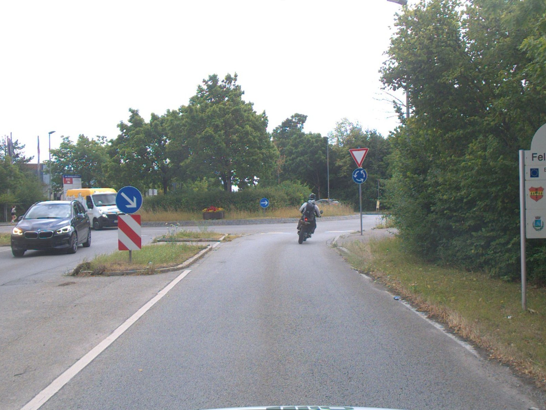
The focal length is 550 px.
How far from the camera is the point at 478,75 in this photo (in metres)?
11.1

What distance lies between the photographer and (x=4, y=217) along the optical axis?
5036cm

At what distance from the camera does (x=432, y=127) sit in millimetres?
11824

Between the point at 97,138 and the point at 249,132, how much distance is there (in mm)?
36915

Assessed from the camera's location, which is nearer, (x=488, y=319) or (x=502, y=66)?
(x=488, y=319)

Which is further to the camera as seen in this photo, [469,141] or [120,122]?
[120,122]

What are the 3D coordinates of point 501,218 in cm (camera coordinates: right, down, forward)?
(410, 23, 982)

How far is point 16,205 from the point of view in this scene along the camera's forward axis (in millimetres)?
52474

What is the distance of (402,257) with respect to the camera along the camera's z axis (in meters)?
13.7

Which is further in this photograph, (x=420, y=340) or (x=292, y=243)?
(x=292, y=243)

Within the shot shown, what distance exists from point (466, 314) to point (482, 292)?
2137 millimetres

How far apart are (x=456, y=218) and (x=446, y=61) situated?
10.8 ft

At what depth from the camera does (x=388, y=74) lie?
39.3ft

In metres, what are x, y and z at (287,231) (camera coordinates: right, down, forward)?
(0.75, 1.26, 28.02)

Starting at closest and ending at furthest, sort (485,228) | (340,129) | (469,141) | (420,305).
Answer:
(420,305)
(485,228)
(469,141)
(340,129)

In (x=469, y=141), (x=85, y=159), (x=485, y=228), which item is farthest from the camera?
(x=85, y=159)

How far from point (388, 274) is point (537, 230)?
13.1ft

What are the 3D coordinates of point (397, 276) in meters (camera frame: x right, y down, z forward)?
(2.42, 1.32, 10.69)

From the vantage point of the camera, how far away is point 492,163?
31.1 feet

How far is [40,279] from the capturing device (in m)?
11.5

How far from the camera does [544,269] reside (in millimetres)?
9542

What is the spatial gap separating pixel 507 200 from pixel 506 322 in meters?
3.08

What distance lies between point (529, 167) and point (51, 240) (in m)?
13.7
